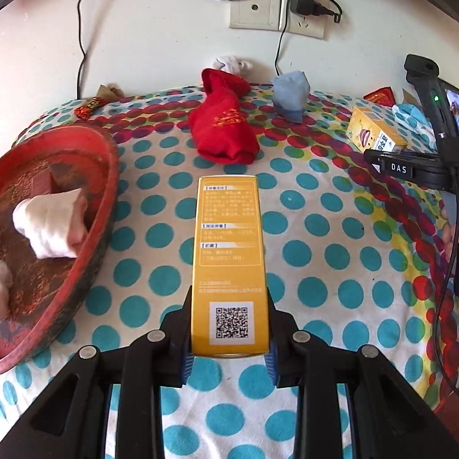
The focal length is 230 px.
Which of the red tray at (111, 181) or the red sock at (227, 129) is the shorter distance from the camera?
The red tray.

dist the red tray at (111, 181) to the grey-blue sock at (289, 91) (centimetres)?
24.6cm.

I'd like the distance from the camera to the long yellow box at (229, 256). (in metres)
0.093m.

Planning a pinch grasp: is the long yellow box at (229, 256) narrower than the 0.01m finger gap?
No.

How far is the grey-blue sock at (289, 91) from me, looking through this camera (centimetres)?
25.8cm.

